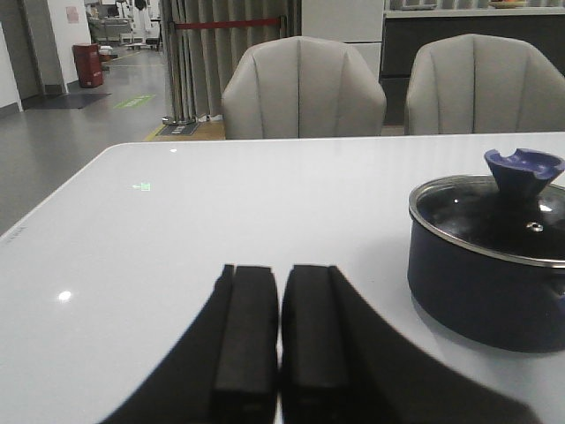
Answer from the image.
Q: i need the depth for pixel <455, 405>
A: approximately 6.2 cm
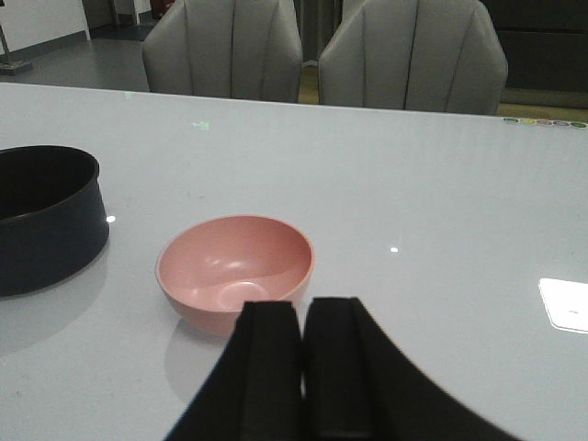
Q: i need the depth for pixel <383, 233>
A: approximately 51.6 cm
